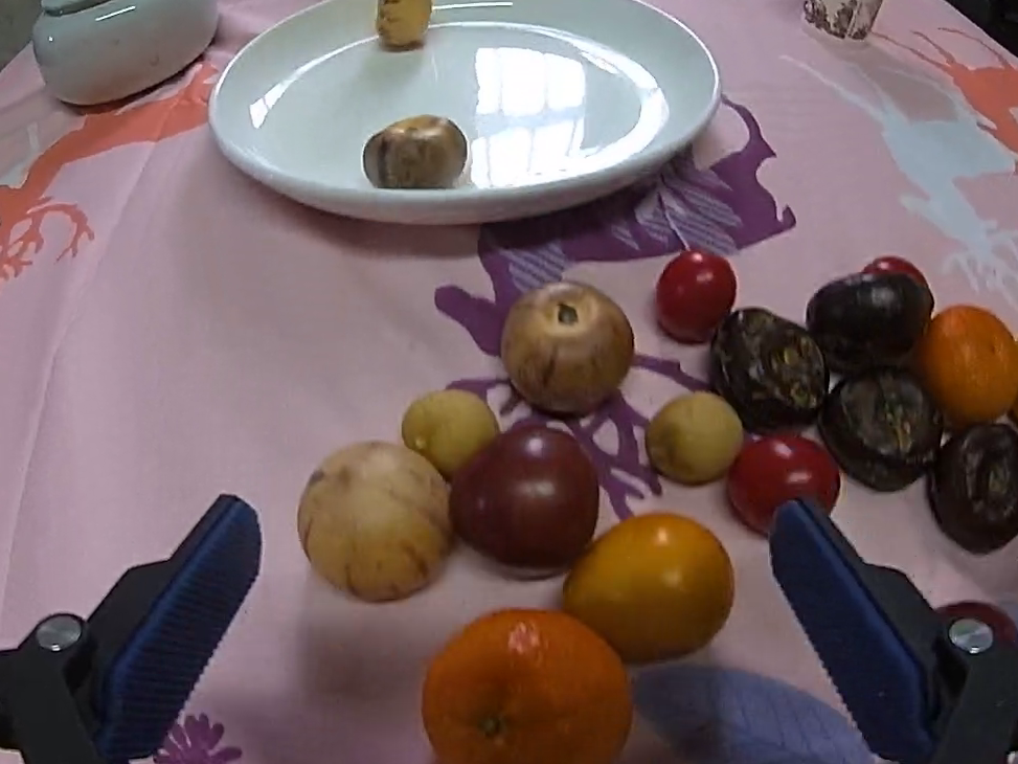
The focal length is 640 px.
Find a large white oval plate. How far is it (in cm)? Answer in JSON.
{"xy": [618, 72], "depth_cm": 34.1}
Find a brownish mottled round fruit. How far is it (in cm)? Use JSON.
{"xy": [414, 153], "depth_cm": 24.0}
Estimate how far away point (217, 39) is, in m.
0.402
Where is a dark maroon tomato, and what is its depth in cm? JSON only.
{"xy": [526, 496], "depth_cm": 14.9}
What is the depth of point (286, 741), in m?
0.132
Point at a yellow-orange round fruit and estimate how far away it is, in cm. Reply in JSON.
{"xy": [650, 587], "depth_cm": 13.6}
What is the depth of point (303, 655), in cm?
14.9
